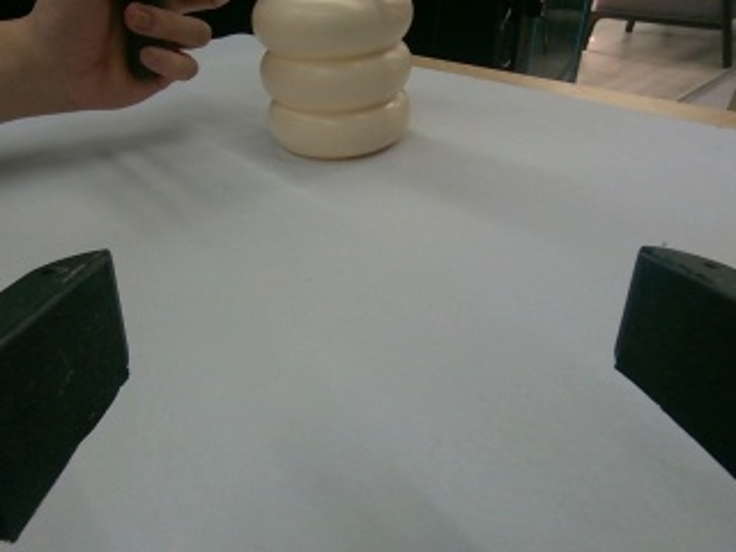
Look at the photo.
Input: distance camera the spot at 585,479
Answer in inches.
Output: 5.9 in
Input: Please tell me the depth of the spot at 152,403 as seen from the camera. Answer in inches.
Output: 7.0 in
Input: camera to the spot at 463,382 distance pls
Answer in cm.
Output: 18.0 cm
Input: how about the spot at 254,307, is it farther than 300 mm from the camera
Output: No
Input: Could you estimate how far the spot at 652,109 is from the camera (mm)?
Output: 439 mm
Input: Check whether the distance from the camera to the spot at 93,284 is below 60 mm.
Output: No
